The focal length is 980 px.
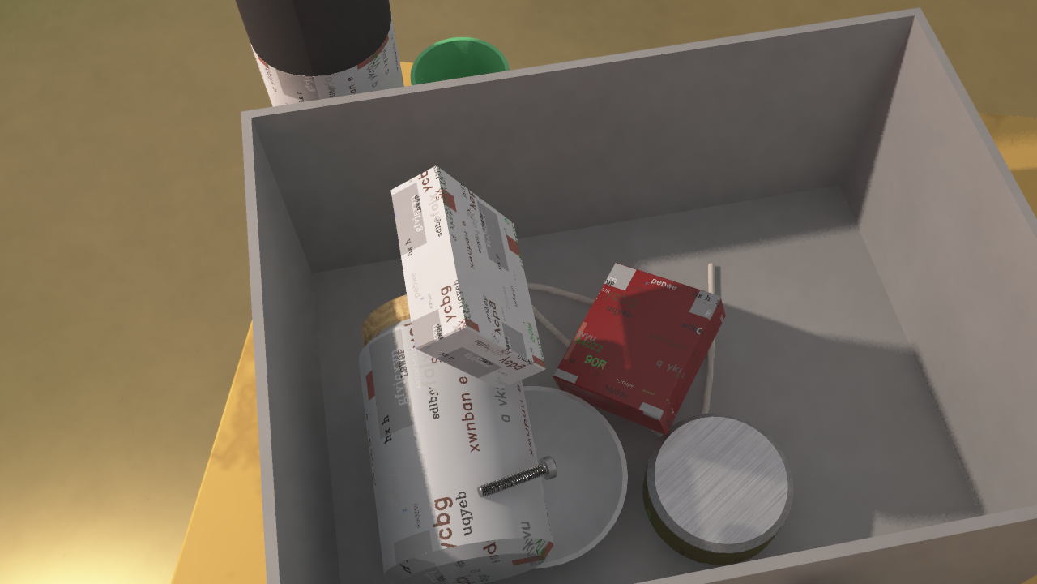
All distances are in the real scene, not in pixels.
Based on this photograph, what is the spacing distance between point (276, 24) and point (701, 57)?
0.244 m

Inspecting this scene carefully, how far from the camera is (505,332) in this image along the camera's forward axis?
48.0 cm

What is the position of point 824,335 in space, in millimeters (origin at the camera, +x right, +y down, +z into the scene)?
(206, 29, 656)

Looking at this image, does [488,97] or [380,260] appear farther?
[380,260]

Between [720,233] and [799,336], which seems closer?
[799,336]

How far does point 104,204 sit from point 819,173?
1.174m

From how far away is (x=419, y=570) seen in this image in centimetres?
47.9

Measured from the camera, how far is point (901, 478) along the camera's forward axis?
60.5 centimetres

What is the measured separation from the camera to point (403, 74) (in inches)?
30.92

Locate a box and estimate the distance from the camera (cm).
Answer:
(641, 346), 58.8 cm

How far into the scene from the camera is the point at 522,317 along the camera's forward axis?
506mm

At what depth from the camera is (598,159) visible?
637 mm

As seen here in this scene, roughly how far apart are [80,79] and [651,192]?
1.296 meters

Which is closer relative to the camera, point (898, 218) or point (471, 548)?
point (471, 548)

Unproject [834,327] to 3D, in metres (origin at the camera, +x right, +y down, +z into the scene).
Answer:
(0.213, 0.024, 0.659)

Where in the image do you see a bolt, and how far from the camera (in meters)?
(521, 477), 0.486 meters

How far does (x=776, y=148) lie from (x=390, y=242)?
0.272 meters

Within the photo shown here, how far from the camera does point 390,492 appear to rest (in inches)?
19.58

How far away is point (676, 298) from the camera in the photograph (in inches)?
23.53
